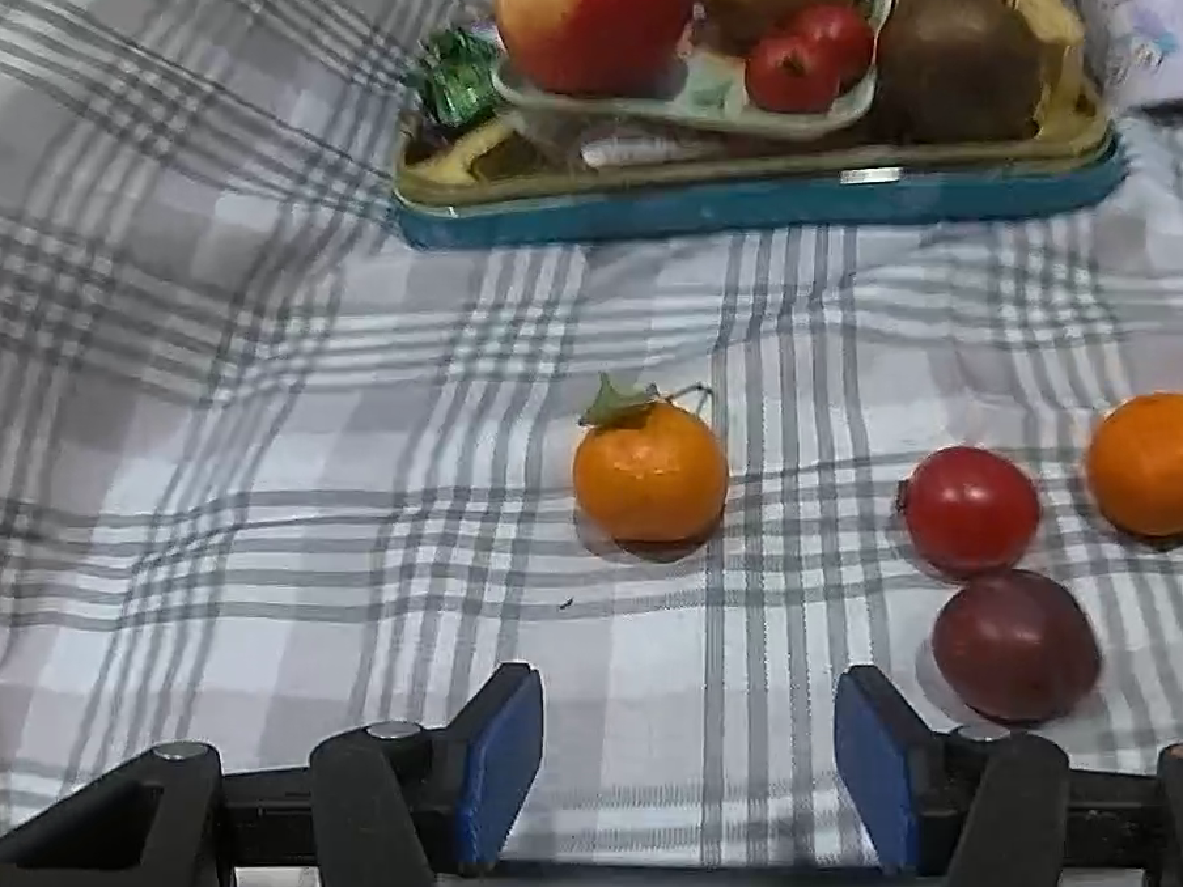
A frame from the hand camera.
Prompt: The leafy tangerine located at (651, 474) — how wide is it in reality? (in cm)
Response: 4.3 centimetres or so.

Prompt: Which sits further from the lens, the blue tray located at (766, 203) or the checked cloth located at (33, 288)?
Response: I think the blue tray.

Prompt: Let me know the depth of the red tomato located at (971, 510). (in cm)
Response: Around 24.9 centimetres.

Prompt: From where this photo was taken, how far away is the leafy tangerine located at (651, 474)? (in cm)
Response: It's 25.5 centimetres away.

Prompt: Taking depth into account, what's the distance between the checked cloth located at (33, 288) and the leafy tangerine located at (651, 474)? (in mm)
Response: 233 millimetres or so.

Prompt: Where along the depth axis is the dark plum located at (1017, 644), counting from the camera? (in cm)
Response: The depth is 21.6 centimetres.

